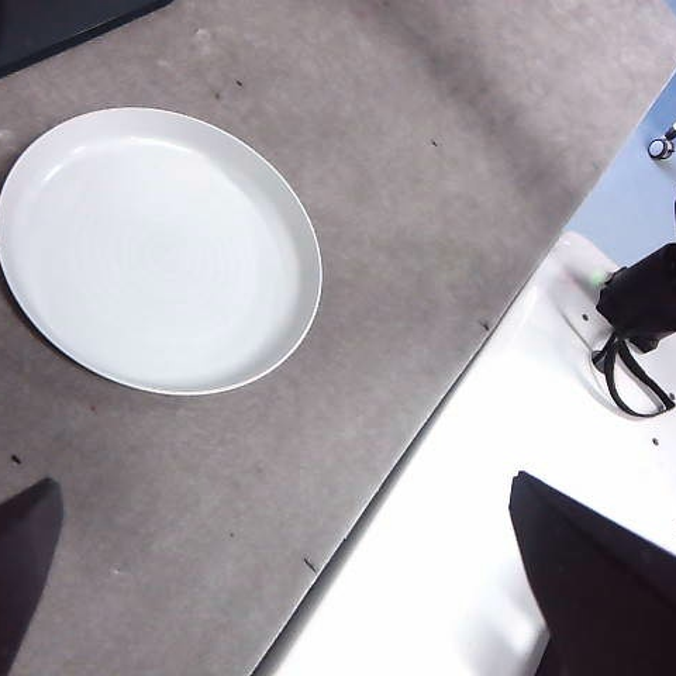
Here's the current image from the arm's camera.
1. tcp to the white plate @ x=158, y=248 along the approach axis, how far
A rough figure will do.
27 centimetres in the pointing direction.
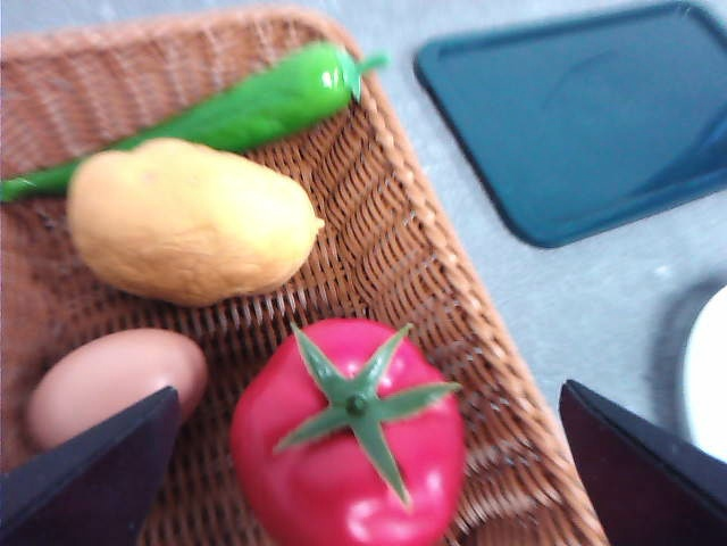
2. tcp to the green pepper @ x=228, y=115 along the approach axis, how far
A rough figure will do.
14 centimetres in the pointing direction.
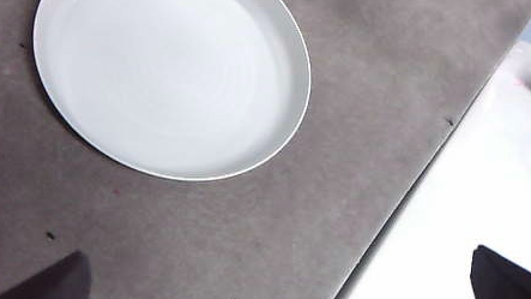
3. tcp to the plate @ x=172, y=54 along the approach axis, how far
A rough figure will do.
27 centimetres in the pointing direction.
